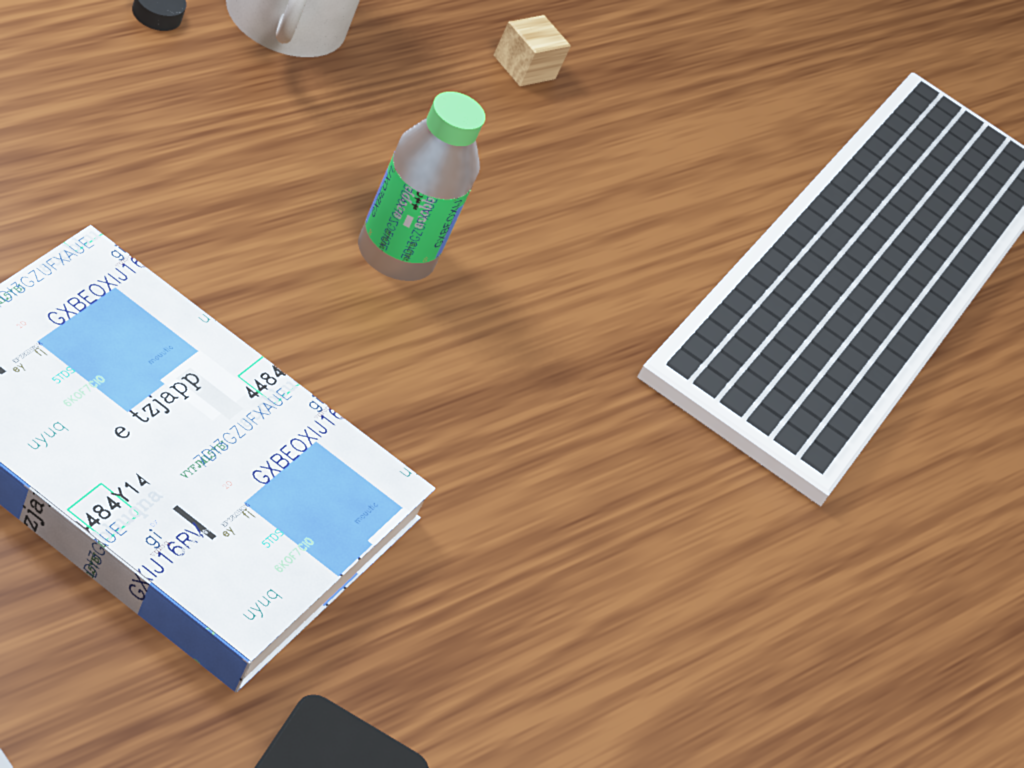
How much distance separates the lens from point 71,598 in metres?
1.102

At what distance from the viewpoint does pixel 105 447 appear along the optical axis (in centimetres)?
113.9

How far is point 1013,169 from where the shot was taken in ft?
5.273

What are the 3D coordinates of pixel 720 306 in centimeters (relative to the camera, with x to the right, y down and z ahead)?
(12.6, -4.7, 139.4)

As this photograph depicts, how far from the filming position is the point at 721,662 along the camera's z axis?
1221 mm

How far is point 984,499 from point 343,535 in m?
0.435

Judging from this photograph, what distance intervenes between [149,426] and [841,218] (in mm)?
537

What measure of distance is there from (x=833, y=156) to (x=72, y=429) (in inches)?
25.18

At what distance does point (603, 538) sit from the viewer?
4.109 feet

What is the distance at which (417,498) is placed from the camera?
3.900ft

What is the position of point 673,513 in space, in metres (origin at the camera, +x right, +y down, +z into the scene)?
(0.090, 0.072, 1.284)

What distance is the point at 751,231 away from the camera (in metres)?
1.483

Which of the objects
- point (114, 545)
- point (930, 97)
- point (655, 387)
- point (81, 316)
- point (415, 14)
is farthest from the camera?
point (930, 97)

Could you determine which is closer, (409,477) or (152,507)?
(152,507)

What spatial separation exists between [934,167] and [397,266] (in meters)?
0.440

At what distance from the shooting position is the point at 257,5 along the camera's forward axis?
1.421 m

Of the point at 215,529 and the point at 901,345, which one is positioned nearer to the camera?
the point at 215,529

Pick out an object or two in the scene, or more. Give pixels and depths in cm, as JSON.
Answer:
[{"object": "cap", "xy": [159, 13], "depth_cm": 140.2}, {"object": "block", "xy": [532, 50], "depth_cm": 148.2}]
